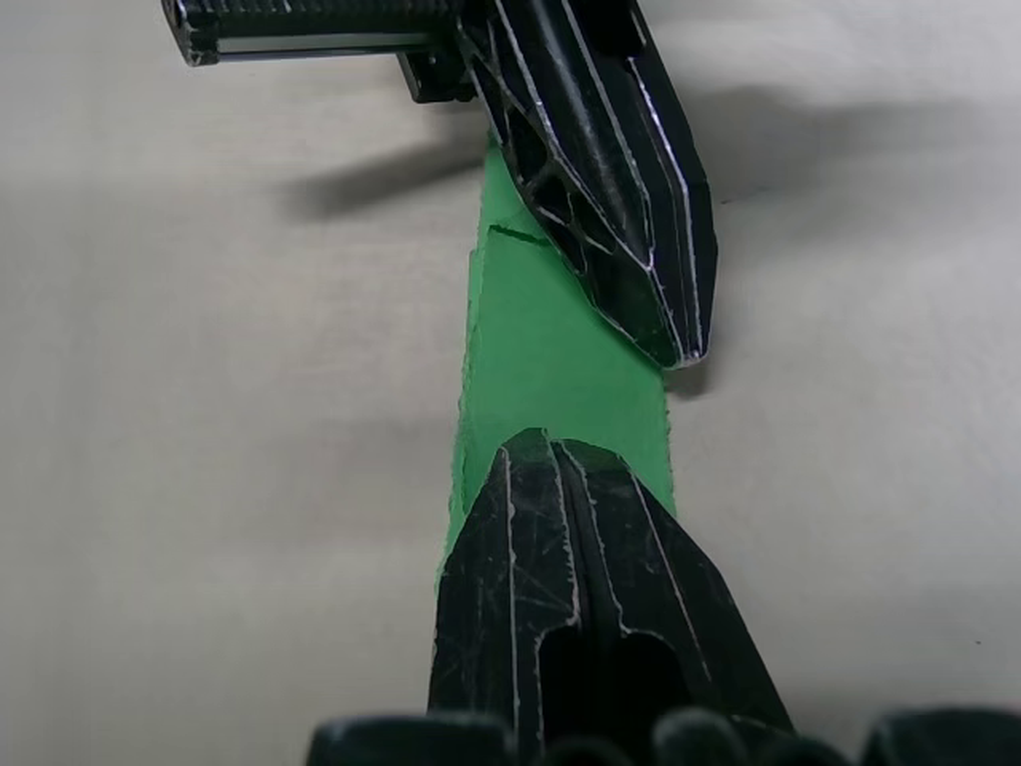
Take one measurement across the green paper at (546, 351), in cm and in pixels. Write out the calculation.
Real span ≈ 3.3 cm
Endpoints: (466, 346), (647, 358)
Apparent span = sqrt((647 - 466)^2 + (358 - 346)^2) = 181 px
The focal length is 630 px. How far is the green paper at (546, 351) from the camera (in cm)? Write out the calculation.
Distance = focal length * real span / apparent span = 630 * 3.3 / 181 = 11.5 cm
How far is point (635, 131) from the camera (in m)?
0.105
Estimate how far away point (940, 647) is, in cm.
9.8
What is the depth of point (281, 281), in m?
0.121
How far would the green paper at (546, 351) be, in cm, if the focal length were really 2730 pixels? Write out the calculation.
Distance = focal length * real span / apparent span = 2730 * 3.3 / 181 = 49.8 cm
